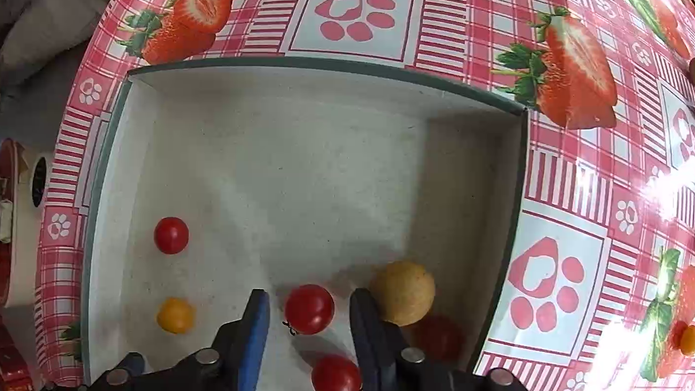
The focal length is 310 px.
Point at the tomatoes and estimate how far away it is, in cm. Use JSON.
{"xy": [309, 309], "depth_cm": 12.2}
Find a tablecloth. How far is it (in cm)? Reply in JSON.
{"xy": [355, 13], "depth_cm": 14.6}
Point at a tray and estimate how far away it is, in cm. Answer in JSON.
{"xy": [316, 162], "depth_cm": 14.4}
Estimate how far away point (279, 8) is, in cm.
16.1
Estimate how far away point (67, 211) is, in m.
0.165
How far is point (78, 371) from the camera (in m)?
0.184
